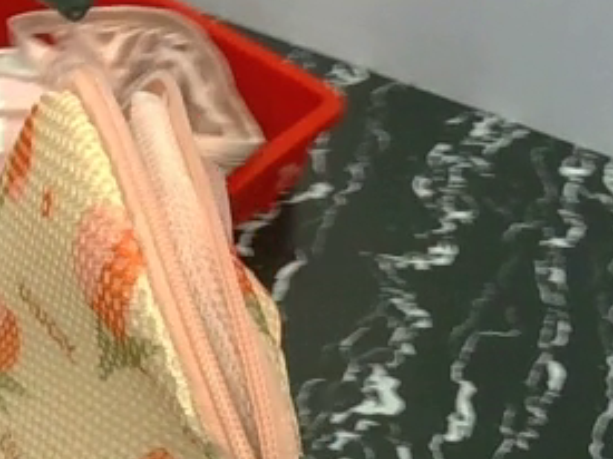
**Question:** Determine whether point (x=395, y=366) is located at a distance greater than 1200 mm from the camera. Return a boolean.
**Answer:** False

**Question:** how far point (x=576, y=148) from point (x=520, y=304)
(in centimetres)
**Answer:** 22.2 cm.

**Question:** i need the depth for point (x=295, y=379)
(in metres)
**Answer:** 0.552 m.

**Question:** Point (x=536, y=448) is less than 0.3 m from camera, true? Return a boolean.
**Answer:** False

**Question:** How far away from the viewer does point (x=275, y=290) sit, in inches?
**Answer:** 23.8 in.

